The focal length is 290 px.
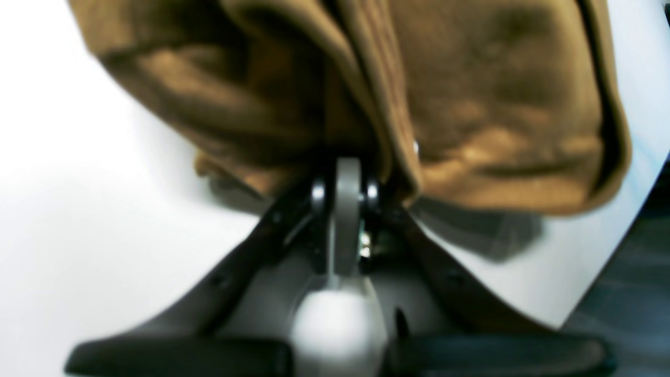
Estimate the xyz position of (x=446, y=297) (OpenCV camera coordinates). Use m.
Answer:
(0.022, 0.022, 0.059)

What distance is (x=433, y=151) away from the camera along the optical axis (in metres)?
0.13

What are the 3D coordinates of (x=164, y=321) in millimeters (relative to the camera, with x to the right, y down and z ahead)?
(-33, 24, 52)

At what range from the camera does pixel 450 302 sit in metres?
0.06

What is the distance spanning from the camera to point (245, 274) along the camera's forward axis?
2.57 inches

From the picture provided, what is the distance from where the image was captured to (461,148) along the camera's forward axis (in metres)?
0.13

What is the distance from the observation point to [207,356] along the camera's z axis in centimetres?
3.9

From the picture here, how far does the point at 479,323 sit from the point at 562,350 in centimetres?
1.4

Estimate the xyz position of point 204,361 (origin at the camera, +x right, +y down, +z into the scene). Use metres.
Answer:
(-0.019, 0.023, 0.038)

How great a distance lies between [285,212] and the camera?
0.289 feet

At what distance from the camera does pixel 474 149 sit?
5.19 inches

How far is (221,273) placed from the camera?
0.07 m

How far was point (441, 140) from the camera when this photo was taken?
133 millimetres
